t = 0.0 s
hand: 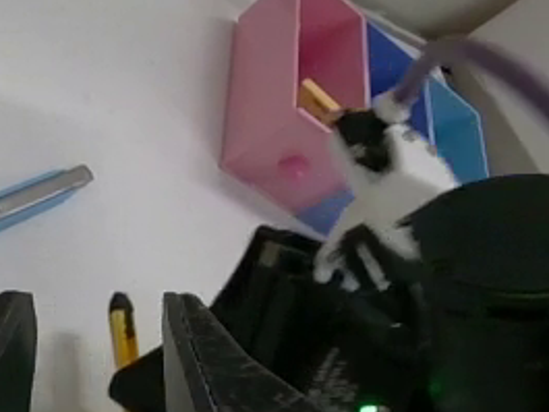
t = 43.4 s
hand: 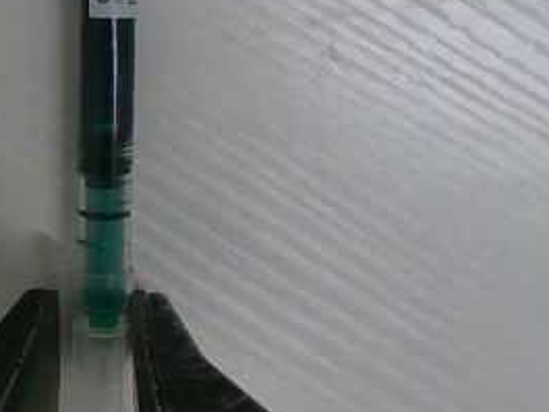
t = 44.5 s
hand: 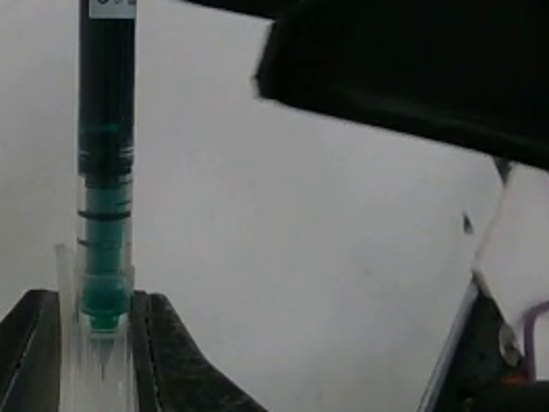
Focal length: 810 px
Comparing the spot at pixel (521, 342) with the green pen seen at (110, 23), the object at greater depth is the spot at pixel (521, 342).
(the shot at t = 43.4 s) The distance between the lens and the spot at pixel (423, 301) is 16.5 centimeters.
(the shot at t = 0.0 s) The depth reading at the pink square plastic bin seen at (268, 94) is 56.3 centimeters.
